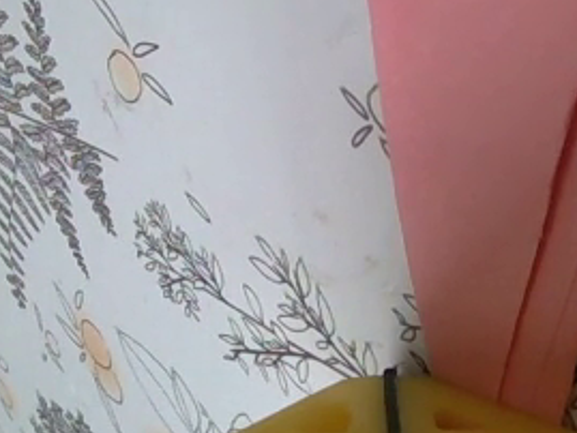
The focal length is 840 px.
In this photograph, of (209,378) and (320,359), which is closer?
(320,359)

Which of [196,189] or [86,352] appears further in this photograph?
[86,352]

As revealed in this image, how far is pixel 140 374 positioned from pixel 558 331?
0.099 meters

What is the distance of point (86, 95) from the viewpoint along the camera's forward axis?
13.2 centimetres

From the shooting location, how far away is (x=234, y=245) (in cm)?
11.4

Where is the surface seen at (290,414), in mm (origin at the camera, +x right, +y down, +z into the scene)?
(0, 19, 84)

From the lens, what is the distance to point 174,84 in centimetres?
11.0

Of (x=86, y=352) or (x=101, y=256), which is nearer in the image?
(x=101, y=256)

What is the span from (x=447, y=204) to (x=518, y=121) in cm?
1.3

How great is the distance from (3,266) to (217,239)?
3.83 inches

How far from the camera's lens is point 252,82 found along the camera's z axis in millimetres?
97

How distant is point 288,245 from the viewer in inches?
4.07

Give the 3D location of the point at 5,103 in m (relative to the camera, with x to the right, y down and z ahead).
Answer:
(-0.052, -0.021, 0.160)

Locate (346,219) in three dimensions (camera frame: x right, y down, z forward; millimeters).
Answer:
(6, 0, 92)

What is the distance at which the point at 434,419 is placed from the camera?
81mm

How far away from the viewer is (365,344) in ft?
0.323

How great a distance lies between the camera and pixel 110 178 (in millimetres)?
136

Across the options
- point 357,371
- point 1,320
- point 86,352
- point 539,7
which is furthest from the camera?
point 1,320

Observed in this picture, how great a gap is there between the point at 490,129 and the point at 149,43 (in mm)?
57

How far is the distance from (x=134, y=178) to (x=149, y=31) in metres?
0.027

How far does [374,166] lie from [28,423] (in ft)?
0.559

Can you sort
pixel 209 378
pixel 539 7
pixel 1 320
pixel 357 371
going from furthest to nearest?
pixel 1 320 → pixel 209 378 → pixel 357 371 → pixel 539 7

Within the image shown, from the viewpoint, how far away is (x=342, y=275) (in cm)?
9.7
